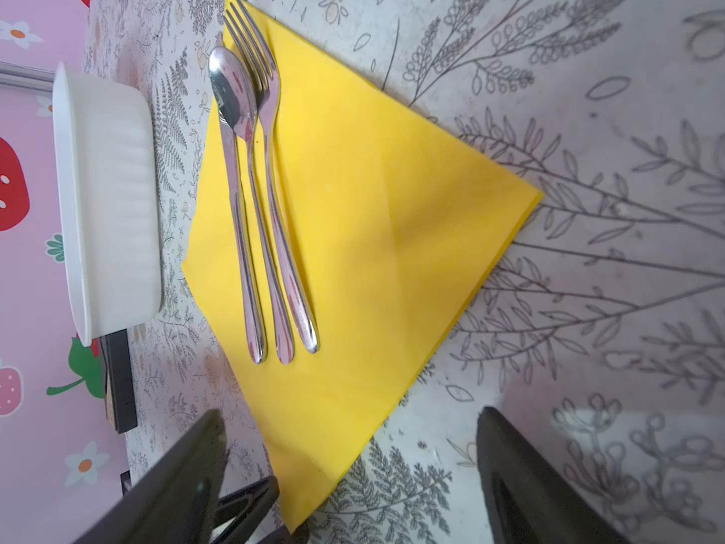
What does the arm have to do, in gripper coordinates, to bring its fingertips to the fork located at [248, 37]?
left by 2.1 inches / up by 3.7 inches / forward by 5.7 inches
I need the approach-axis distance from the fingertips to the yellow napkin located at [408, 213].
~1.8 inches
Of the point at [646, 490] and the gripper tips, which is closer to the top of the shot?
the gripper tips
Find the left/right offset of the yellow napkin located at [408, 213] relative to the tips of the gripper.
right by 0.8 inches
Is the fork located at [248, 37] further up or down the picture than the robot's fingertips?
up
